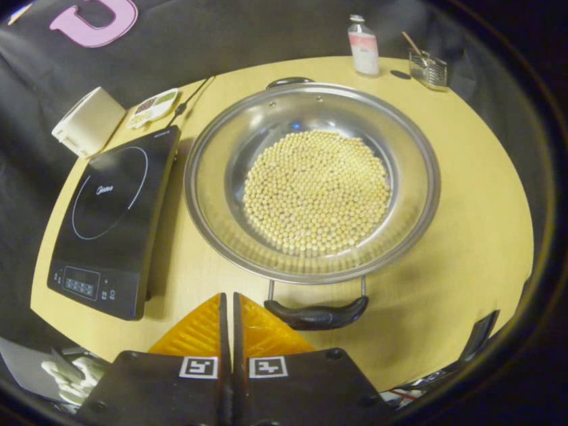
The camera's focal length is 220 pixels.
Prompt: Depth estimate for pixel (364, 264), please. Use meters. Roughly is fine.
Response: 0.17

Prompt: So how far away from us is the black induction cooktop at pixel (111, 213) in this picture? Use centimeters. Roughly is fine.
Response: 24

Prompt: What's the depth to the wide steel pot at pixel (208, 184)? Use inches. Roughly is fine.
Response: 9

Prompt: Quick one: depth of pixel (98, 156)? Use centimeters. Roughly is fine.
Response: 31

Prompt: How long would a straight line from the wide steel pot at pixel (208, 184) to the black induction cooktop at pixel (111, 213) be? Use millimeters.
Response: 164

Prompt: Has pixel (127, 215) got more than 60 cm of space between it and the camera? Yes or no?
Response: No.

